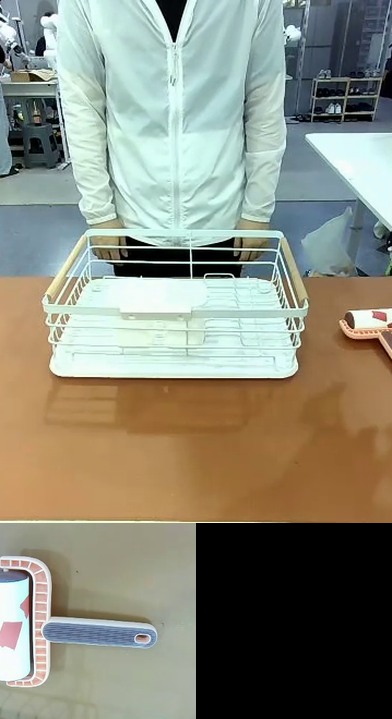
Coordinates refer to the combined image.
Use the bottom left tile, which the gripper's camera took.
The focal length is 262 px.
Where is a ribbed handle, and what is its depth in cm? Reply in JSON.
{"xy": [97, 634], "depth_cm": 24.9}
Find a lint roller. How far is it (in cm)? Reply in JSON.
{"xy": [14, 632], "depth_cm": 23.5}
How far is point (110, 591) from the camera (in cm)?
25.0
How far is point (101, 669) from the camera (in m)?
0.294
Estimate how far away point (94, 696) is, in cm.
31.4
